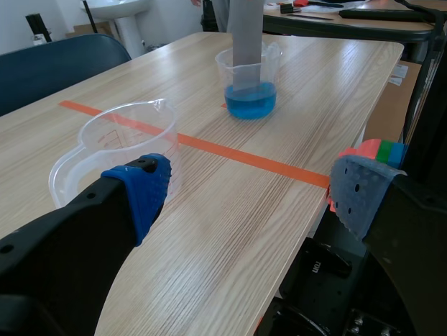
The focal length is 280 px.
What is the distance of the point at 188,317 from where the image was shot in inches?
8.03

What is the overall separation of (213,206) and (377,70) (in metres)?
0.449

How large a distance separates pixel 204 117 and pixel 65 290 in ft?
1.288

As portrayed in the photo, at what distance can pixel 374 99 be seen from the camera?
0.441 meters

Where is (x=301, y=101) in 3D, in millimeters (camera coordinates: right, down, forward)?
(128, -109, 460)

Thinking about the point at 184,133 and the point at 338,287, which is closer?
the point at 184,133

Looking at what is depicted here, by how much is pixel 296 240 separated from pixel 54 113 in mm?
500

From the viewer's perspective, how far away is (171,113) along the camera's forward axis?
290 mm

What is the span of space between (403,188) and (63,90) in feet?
2.302

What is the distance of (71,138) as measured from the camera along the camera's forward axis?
0.440m

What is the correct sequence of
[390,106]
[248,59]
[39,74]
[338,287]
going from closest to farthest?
[248,59], [338,287], [39,74], [390,106]

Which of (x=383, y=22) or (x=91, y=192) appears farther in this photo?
(x=383, y=22)

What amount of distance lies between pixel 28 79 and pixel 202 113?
1.504ft

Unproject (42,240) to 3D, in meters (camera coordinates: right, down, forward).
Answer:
(-0.042, 0.017, 0.065)

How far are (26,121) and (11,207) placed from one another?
25.6 centimetres

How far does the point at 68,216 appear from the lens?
2.91 inches

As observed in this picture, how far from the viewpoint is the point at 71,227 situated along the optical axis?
7.4cm

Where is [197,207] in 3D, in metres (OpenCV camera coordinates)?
(-0.027, 0.041, 0.292)

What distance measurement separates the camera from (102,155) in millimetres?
239

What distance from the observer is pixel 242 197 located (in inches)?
11.73

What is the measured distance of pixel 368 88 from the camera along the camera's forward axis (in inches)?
18.77

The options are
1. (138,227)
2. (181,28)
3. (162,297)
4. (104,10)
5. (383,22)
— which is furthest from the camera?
(181,28)
